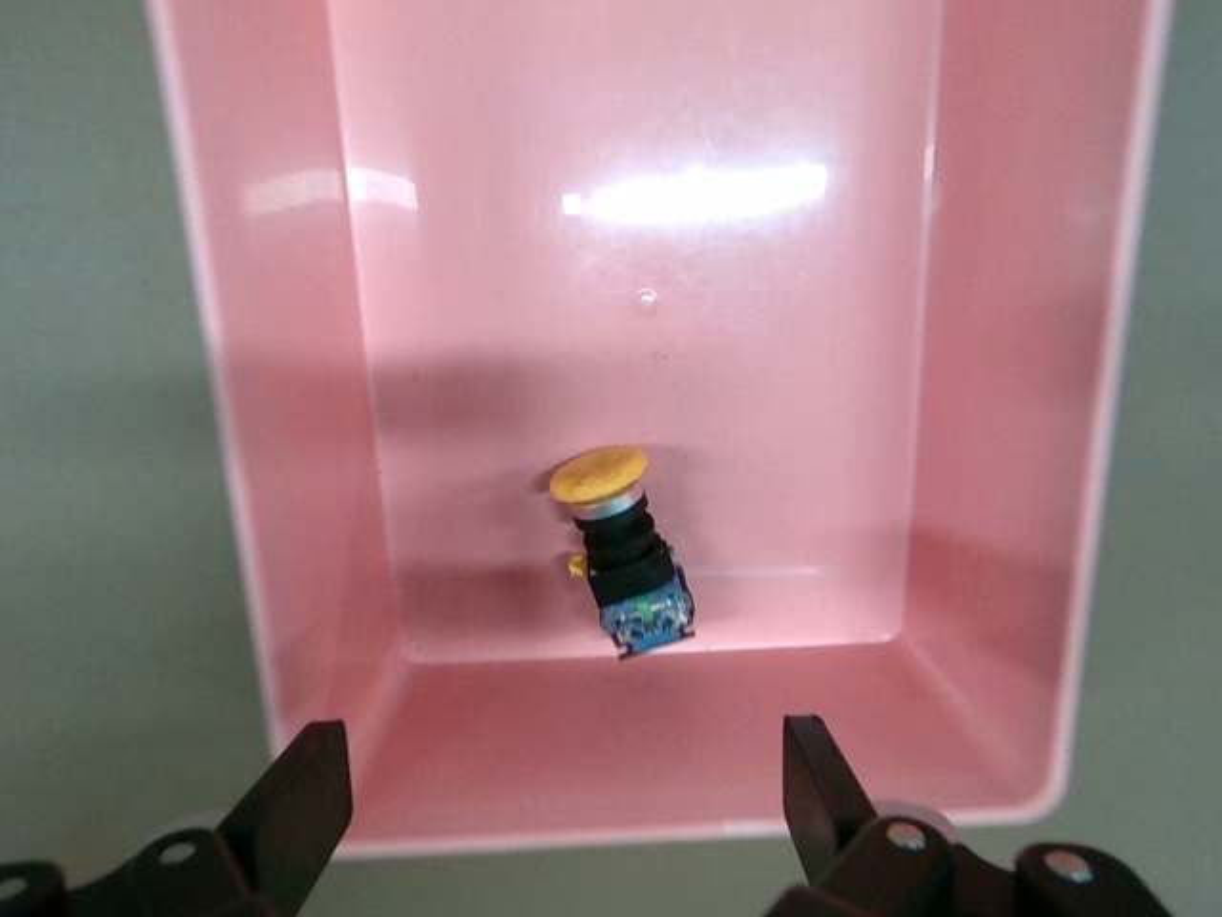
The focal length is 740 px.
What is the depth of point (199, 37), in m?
0.186
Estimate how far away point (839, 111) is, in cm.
26.8
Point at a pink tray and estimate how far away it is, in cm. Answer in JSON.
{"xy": [791, 247], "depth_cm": 28.0}
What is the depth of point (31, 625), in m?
0.309
